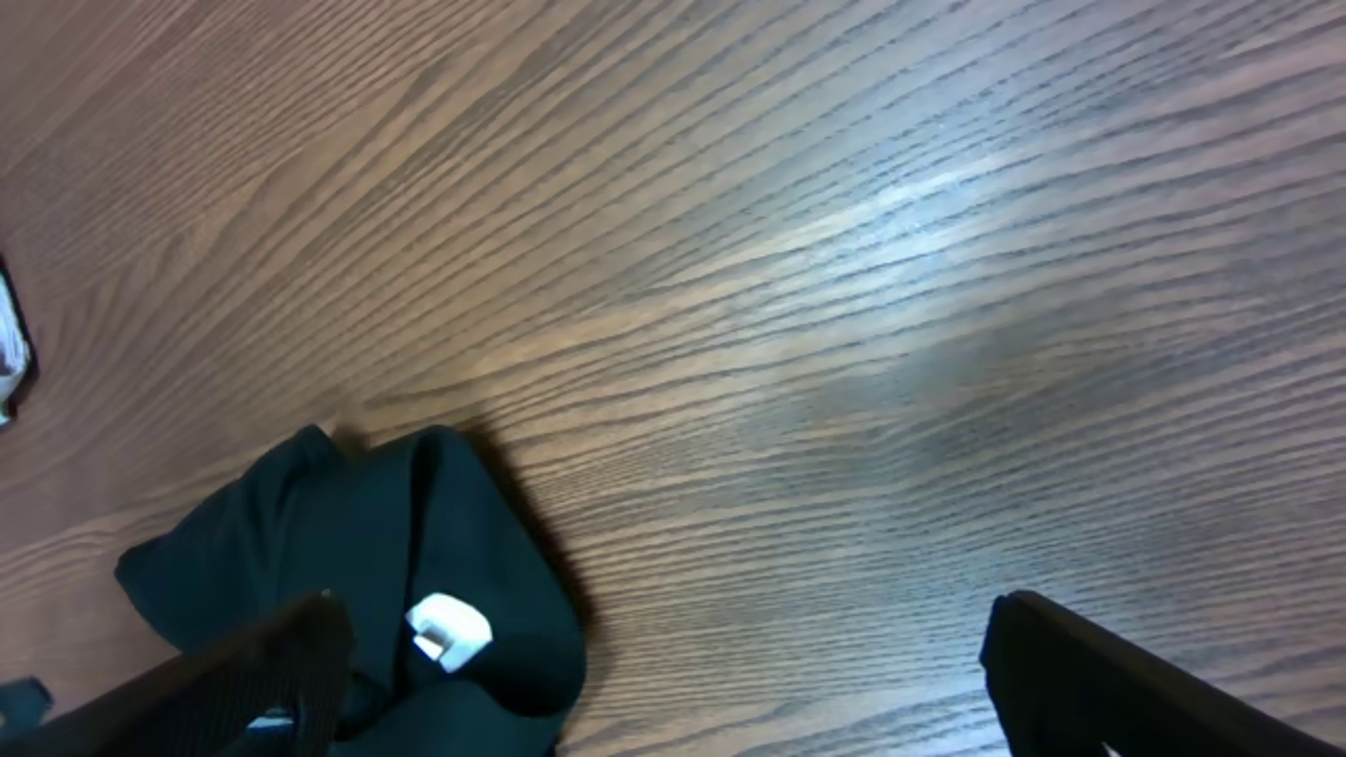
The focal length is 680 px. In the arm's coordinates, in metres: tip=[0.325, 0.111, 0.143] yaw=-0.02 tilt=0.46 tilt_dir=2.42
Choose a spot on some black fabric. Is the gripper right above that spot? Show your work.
Black fabric: pixel (385, 526)
Spot straight below the gripper: (827, 420)
Gap right in the picture ≈ -0.164 m
Gap up in the picture ≈ -0.048 m
Picture right, in the arm's axes = (cos(yaw), sin(yaw)) = (cos(-0.02), sin(-0.02)) = (1.000, -0.020)
Picture up, in the arm's axes = (-sin(yaw), cos(yaw)) = (0.020, 1.000)
Move = gap right × picture right + gap up × picture up = -0.164 × (1.000, -0.020) + (-0.048) × (0.020, 1.000) = (-0.165, -0.045) m
Target = tip + move = (0.325, 0.111) + (-0.165, -0.045) = (0.160, 0.066) m
Length of the move = √((-0.165)² + (-0.045)²) = 0.171 m
Lined up (within 0.02 m)? 0.171 ≥ 0.02, so no
